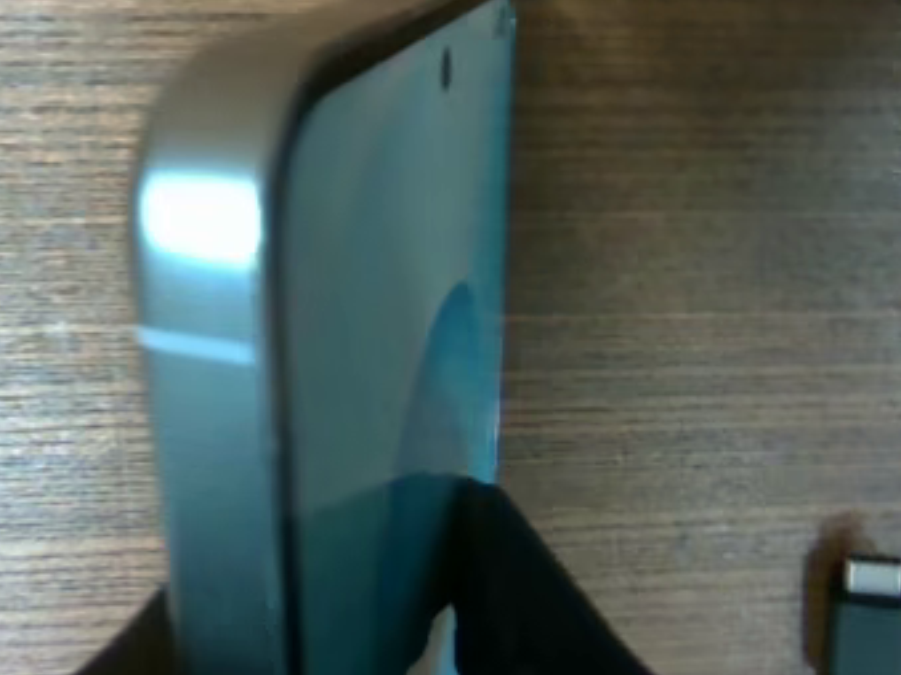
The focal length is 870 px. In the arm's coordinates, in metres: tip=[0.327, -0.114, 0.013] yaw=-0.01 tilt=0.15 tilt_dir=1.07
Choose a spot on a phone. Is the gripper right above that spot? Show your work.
Phone: pixel (320, 179)
Spot straight below the gripper: (364, 405)
Gap right in the picture ~ -0.005 m
Gap up in the picture ~ 0.049 m
Picture right, in the arm's axes = (cos(yaw), sin(yaw)) = (cos(-0.01), sin(-0.01)) = (1.000, -0.010)
Picture up, in the arm's axes = (-sin(yaw), cos(yaw)) = (0.010, 1.000)
Move = gap right * picture right + gap up * picture up = -0.005 * (1.000, -0.010) + 0.049 * (0.010, 1.000) = (-0.005, 0.049) m
Goal = tip + move = (0.327, -0.114) + (-0.005, 0.049) = (0.322, -0.065) m
Distance to move = sqrt((-0.005)**2 + 0.049**2) = 0.049 m
Lined up (within 0.02 m)? 0.049 >= 0.02, so no
